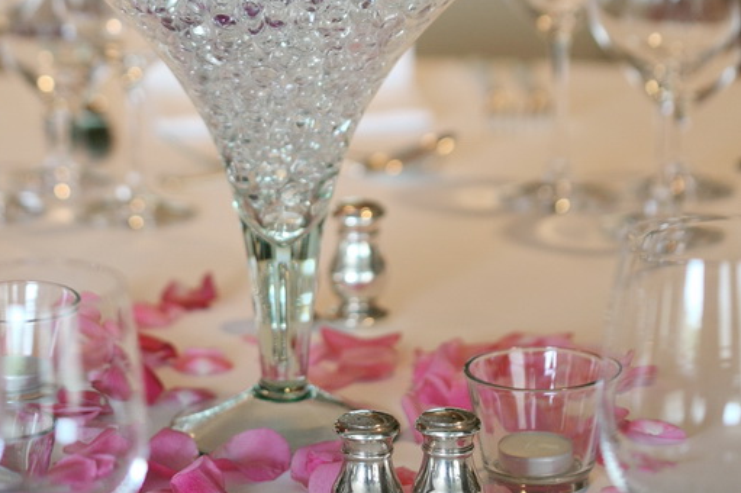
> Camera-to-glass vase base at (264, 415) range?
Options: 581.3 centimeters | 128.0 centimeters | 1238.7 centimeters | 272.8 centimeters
128.0 centimeters
